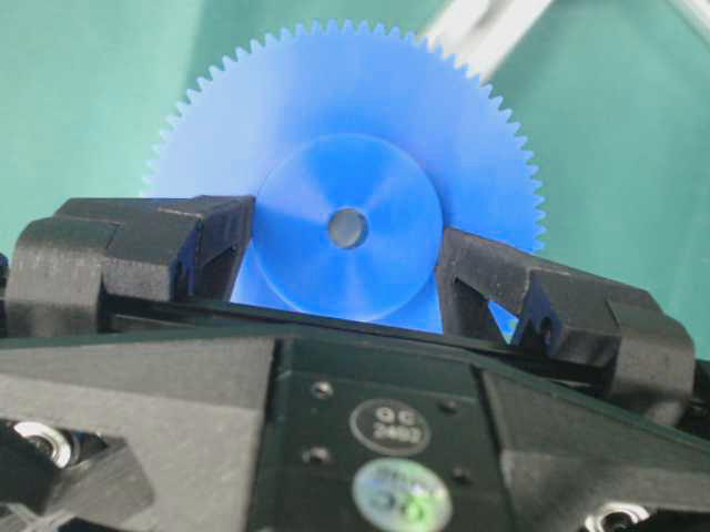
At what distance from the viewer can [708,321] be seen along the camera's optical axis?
12.75 inches

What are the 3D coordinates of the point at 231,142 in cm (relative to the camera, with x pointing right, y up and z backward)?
(-2.9, 3.3, -17.5)

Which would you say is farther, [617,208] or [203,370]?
[617,208]

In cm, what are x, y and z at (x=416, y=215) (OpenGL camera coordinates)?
(1.6, 1.5, -17.7)

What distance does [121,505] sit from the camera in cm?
9.3

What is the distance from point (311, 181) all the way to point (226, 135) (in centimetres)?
2.3

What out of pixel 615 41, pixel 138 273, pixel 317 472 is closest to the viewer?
pixel 317 472

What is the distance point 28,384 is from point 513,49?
256 mm

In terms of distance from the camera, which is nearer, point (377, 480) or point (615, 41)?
point (377, 480)

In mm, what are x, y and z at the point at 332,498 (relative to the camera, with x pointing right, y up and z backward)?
(-2, -23, -73)

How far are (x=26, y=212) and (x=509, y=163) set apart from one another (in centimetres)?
19.9

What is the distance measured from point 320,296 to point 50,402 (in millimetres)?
97

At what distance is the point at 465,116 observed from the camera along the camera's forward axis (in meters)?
0.177

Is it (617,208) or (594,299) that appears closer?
(594,299)

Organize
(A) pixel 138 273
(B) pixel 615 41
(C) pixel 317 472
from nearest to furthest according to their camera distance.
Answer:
(C) pixel 317 472
(A) pixel 138 273
(B) pixel 615 41

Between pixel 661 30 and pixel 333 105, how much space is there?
7.59 inches

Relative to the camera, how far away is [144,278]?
0.373 feet

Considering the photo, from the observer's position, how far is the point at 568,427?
0.092 metres

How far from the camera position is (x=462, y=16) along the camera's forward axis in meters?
0.290

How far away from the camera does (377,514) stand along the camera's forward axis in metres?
0.072

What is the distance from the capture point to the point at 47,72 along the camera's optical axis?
10.91 inches

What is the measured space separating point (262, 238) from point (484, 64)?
0.160 meters

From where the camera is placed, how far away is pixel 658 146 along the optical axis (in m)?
0.307
